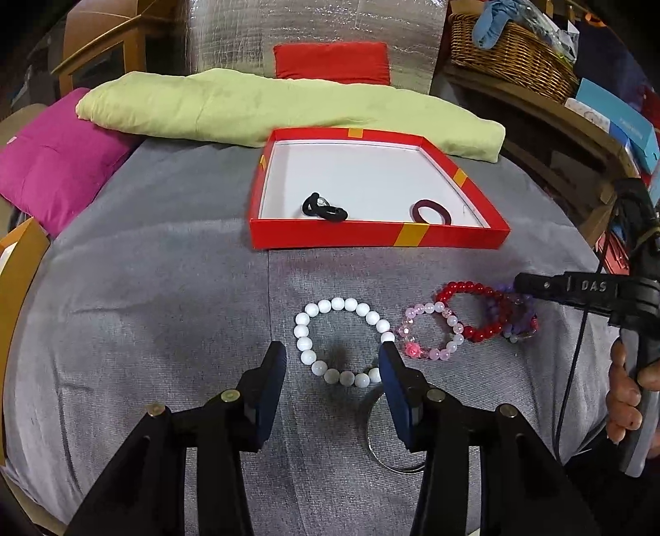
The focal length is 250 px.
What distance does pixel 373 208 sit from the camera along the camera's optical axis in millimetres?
252

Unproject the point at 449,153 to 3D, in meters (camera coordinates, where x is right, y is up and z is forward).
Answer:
(0.244, 0.262, 0.424)

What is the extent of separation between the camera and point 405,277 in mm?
202

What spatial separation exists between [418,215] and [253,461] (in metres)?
0.256

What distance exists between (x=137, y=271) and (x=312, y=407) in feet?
0.631

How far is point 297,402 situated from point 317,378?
0.020 meters

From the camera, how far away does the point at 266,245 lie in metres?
0.206

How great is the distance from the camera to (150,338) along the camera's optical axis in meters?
0.147

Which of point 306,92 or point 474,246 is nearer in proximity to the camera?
point 474,246

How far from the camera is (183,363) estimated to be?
14.1cm

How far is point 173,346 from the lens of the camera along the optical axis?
0.147 meters

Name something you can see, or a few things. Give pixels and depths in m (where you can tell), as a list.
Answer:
- red box [371, 238]: 0.211 m
- grey cloth [144, 297]: 0.169 m
- white bracelet [342, 304]

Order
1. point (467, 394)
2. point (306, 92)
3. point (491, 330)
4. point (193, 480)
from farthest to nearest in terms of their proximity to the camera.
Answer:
point (306, 92), point (491, 330), point (467, 394), point (193, 480)

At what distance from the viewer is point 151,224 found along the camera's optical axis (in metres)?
0.227

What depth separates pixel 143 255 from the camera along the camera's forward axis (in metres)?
0.198

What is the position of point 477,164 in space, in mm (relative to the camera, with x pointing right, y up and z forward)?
(321, 256, 433)

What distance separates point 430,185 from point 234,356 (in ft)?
1.012

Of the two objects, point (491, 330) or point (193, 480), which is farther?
point (491, 330)
